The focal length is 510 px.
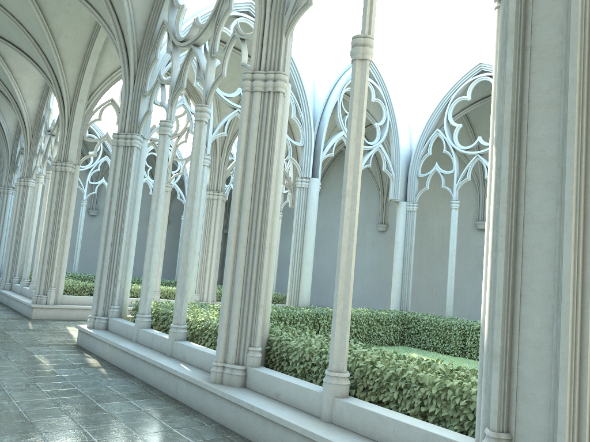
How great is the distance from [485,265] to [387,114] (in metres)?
11.5

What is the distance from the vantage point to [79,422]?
16.9 ft

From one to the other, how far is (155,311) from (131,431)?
3979 mm

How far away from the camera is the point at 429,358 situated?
11.4m

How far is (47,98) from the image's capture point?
54.0 feet

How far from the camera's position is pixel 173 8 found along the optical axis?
30.5 ft

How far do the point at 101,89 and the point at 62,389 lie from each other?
9.58 m

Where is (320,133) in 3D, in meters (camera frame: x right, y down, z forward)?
(0.64, -2.24, 13.03)

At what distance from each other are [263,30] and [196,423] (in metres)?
4.67

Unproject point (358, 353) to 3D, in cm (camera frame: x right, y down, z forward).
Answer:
(66, 137, 526)

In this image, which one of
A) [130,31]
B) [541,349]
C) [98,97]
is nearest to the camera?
[541,349]

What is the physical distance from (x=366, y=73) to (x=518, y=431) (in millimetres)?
3382

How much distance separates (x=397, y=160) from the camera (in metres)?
14.8

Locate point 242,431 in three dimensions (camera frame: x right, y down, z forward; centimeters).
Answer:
(-53, 214, 517)

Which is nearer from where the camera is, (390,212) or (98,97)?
(98,97)

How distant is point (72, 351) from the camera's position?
29.2 feet

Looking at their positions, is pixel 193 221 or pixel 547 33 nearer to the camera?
pixel 547 33

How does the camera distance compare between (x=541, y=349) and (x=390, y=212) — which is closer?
(x=541, y=349)

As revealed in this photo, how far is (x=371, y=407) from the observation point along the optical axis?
441cm

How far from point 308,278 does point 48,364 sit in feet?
20.3

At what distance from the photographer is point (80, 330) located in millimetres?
9470

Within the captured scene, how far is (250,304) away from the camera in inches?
231

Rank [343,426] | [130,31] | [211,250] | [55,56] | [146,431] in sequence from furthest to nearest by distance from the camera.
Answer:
[211,250]
[55,56]
[130,31]
[146,431]
[343,426]
